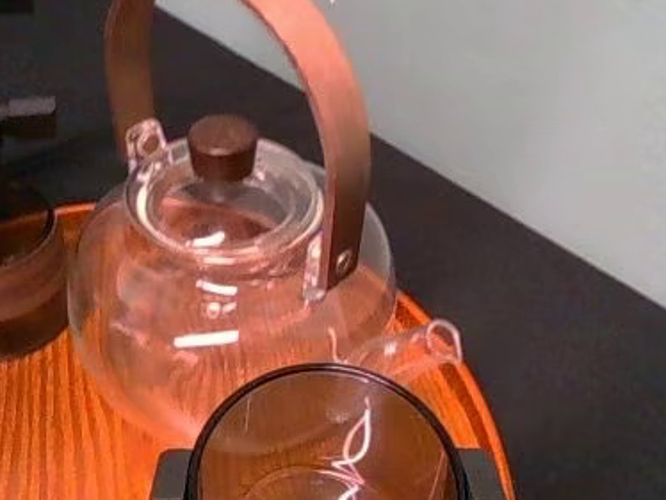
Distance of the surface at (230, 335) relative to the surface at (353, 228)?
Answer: 6.2 centimeters.
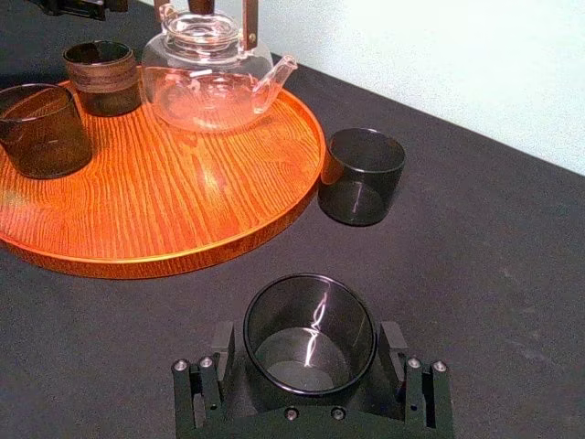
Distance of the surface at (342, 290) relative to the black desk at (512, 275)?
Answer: 17.1 centimeters.
